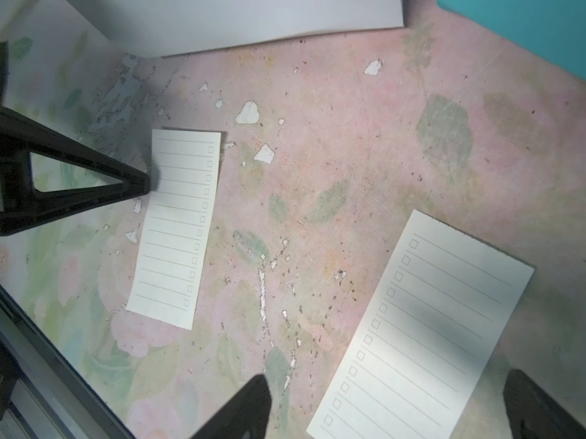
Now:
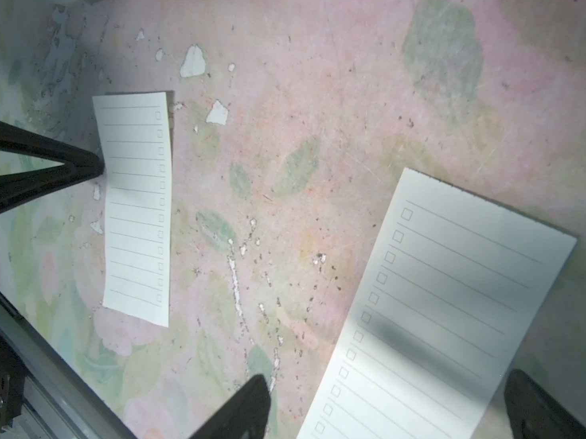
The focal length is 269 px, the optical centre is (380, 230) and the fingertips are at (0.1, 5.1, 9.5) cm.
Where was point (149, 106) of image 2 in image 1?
[203, 142]
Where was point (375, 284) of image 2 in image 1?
[385, 297]
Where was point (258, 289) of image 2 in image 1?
[284, 297]
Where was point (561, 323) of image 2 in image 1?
[524, 331]
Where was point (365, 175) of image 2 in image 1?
[383, 212]
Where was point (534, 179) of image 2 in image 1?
[506, 225]
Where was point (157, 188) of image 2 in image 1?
[199, 207]
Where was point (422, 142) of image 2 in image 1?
[428, 192]
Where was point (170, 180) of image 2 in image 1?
[213, 202]
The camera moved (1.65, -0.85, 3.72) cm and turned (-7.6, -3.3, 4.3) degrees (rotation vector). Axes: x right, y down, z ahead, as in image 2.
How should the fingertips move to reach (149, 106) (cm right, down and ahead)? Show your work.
In image 1: (203, 142)
Lens distortion: small
Corrected for the turn = (203, 142) rotated by (7.6, 3.3, -4.3) degrees = (209, 118)
Shift in x = 209 - 149 = 60 px
Pixels from centre = 209 - 380 = -171 px
Depth = (focal length * move right - pixels from centre * move ahead) / shift = (269 * 1.65 - (-171) * 3.72) / 60 = (443.85 - (-636.12)) / 60 = 1079.97 / 60 = 18.0 cm
Right of the camera: about -15.5 cm
Down from the camera: about -7.8 cm
From the fingertips = (right, down, depth) - fingertips = (-15.5, -7.8, 18.0) - (0.1, 5.1, 9.5) = (-15.6, -12.9, 8.5) cm
If I closed now, would that point be between the fingertips? no
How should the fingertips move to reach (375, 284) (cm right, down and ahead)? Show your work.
In image 1: (385, 297)
Lens distortion: small
Corrected for the turn = (385, 297) rotated by (7.6, 3.3, -4.3) degrees = (404, 259)
Shift in x = 404 - 375 = 29 px
Pixels from centre = 404 - 380 = 24 px
Depth = (focal length * move right - pixels from centre * move ahead) / shift = (269 * 1.65 - 24 * 3.72) / 29 = (443.85 - 89.28) / 29 = 354.57 / 29 = 12.2 cm
Right of the camera: about -0.2 cm
Down from the camera: about 2.3 cm
From the fingertips = (right, down, depth) - fingertips = (-0.2, 2.3, 12.2) - (0.1, 5.1, 9.5) = (-0.3, -2.8, 2.7) cm
If I closed now, would that point be between the fingertips? no
